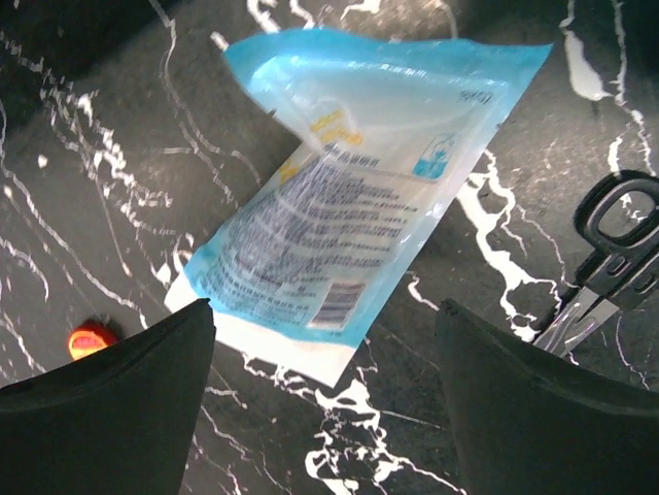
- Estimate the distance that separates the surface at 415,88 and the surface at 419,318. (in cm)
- 10.7 cm
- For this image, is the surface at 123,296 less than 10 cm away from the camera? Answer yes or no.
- no
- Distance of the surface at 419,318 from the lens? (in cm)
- 20.4 cm
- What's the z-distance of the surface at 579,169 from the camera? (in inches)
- 6.7 in
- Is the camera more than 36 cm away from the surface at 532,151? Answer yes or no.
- no
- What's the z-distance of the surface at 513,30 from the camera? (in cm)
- 15.7 cm
